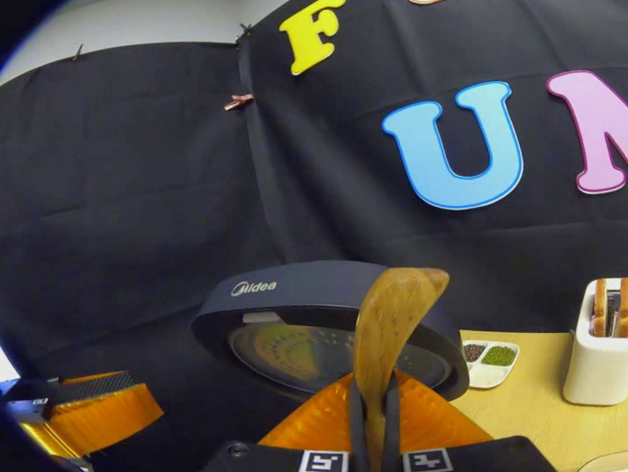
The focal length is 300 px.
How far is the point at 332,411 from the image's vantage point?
9.4 cm

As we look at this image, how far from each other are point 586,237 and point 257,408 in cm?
130.1

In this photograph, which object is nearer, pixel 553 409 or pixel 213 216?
pixel 553 409

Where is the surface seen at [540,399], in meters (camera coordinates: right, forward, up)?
(0.362, 0.299, -0.320)

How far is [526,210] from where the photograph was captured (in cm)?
50.0

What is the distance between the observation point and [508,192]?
51.9 centimetres

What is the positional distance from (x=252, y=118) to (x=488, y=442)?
1040 millimetres

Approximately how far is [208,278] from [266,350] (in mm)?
883

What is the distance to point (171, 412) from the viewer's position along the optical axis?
79.0cm

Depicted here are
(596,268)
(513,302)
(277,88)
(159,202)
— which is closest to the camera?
(596,268)

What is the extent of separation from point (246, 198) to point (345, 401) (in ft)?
2.993

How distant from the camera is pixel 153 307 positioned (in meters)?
0.913

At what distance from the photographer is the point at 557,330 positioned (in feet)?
1.636

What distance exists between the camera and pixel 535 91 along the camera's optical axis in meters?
0.403

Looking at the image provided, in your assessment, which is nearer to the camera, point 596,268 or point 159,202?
point 596,268

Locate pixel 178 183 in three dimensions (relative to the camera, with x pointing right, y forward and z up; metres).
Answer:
(-0.512, 0.983, 0.216)

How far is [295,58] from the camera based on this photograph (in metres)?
0.767
